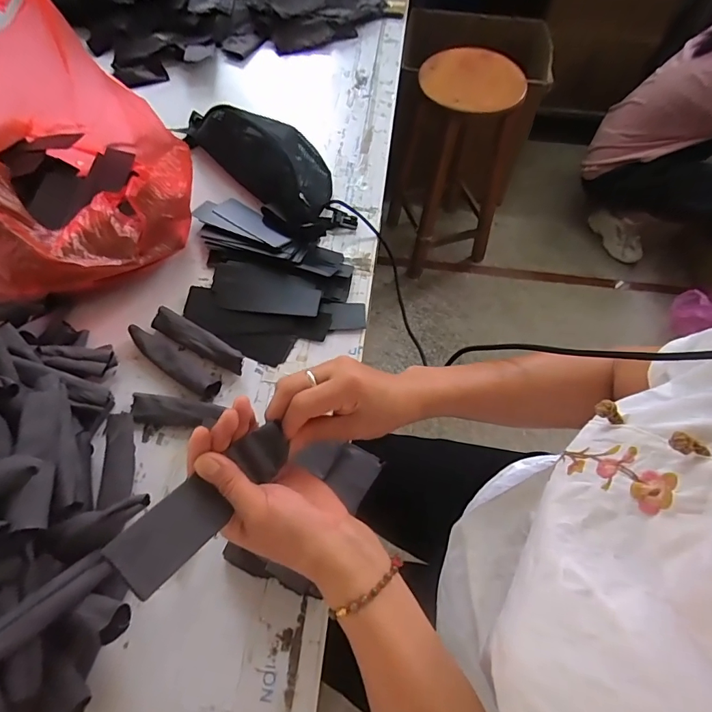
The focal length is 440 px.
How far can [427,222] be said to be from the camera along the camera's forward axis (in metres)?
1.798

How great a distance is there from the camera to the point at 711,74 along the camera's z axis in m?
1.179

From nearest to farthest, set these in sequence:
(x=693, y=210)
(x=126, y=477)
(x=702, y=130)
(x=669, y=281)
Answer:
(x=126, y=477) < (x=702, y=130) < (x=693, y=210) < (x=669, y=281)

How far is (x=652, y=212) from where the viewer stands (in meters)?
1.523

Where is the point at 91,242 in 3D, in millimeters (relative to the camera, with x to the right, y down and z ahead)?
(-345, -148, 574)

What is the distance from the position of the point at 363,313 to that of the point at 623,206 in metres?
1.394

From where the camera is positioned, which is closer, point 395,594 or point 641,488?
point 641,488

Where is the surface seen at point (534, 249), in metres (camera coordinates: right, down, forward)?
(0.694, -0.412, 1.708)

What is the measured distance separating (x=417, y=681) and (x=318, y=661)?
0.194 meters

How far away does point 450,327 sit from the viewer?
5.119 feet

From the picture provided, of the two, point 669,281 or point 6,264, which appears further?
point 669,281

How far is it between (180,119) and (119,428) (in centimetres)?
65.3

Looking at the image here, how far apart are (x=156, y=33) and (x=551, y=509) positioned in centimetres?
112.4

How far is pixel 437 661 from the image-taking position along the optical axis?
0.312m

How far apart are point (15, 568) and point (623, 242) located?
1916 mm

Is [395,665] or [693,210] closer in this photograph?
[395,665]

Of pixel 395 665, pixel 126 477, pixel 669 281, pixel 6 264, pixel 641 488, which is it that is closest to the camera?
pixel 641 488

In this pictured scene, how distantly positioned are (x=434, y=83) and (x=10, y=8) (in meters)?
0.913

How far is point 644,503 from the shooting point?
0.844ft

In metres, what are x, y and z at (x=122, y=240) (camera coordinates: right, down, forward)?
(-0.306, -0.151, 0.578)

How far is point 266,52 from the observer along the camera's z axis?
0.911m

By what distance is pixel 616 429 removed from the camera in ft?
0.961

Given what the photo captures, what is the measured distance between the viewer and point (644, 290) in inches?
64.01
